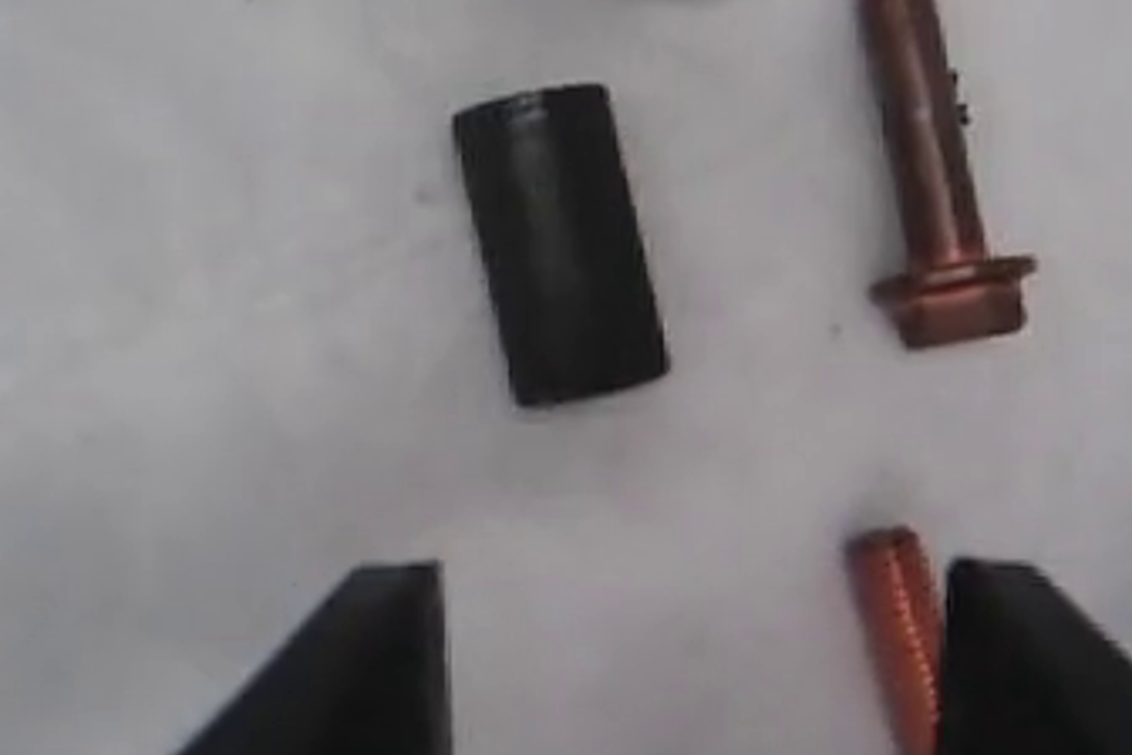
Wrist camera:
What's the black sleeve's width, in m? about 0.017 m
What's the physical length of the black sleeve, in m? about 0.032 m
If you measured straight from the black sleeve near (560, 244) to the copper bolt near (928, 65) with a ruler, what would you get, in m? about 0.052 m
